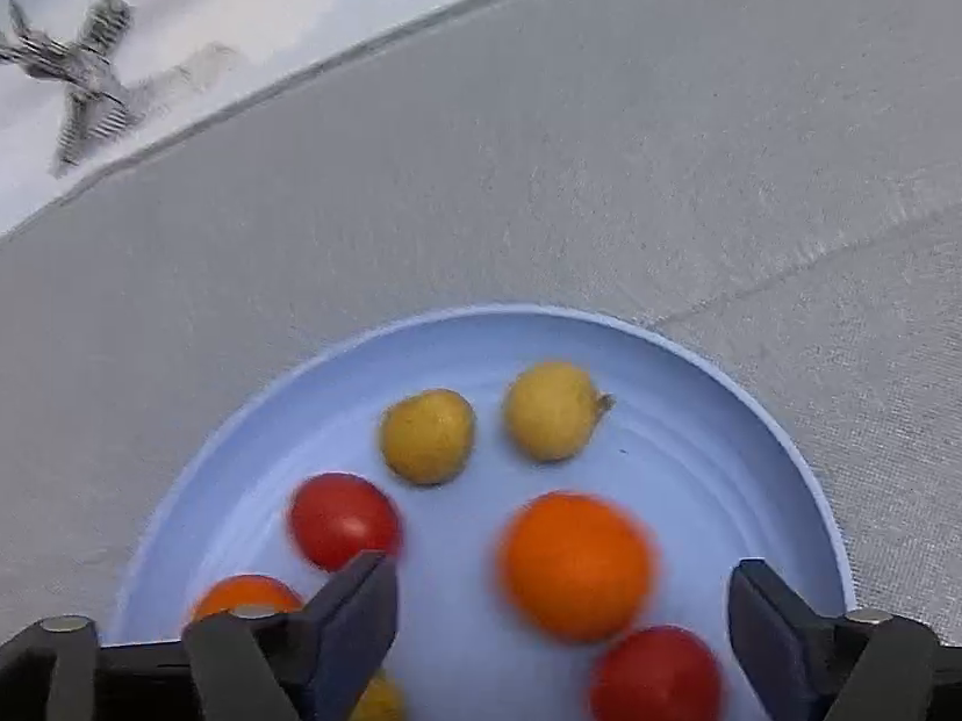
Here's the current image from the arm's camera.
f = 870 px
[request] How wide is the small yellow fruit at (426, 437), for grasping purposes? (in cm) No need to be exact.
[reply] approx. 3 cm
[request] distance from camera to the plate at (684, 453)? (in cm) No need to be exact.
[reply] approx. 24 cm
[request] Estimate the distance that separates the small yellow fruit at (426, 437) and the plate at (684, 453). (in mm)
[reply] approx. 71 mm
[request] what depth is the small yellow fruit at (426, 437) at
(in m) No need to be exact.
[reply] approx. 0.24 m
